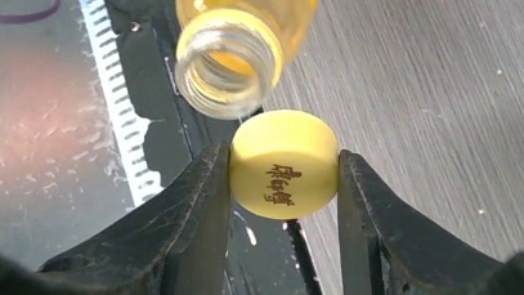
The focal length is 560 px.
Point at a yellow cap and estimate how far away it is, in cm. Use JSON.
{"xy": [282, 142], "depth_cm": 13.5}
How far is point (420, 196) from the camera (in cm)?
39.1
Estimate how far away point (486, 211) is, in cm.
37.4
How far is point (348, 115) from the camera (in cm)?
41.4
